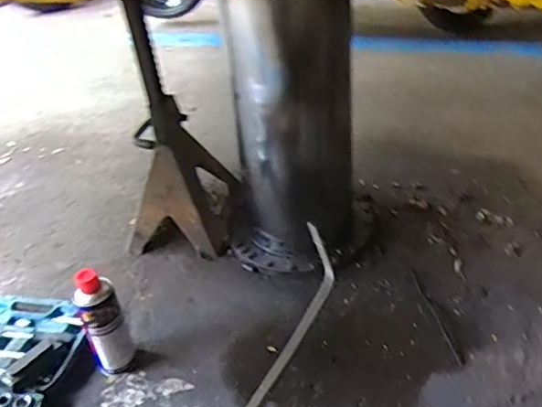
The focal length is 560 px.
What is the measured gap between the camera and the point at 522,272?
1095 millimetres

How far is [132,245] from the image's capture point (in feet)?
4.20

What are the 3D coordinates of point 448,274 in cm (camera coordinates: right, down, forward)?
(35.8, 14.4, 111.2)

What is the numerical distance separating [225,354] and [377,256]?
37.1cm

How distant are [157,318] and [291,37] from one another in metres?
0.60

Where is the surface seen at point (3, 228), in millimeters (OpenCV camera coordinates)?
(-674, 61, 1440)

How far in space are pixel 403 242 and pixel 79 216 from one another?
2.718 ft

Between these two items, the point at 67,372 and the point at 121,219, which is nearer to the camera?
the point at 67,372

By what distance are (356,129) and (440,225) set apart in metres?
0.35

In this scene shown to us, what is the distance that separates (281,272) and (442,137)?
25.17 inches

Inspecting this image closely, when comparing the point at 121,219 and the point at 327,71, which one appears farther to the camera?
the point at 121,219

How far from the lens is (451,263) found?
113.2 centimetres

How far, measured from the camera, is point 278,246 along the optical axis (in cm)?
120.0

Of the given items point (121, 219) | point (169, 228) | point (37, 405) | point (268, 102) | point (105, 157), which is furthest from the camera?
point (105, 157)

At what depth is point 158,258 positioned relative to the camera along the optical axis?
1.26 metres

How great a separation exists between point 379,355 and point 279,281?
26.2 centimetres

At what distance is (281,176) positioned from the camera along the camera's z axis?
118.3cm

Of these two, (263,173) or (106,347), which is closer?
(106,347)

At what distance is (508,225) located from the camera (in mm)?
1211

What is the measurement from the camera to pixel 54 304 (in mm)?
1148

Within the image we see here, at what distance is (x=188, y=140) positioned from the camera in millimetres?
1249

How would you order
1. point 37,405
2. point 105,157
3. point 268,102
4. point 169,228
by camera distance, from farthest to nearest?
point 105,157 > point 169,228 > point 268,102 > point 37,405

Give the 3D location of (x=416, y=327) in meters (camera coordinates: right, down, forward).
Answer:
(0.266, 0.227, 1.015)
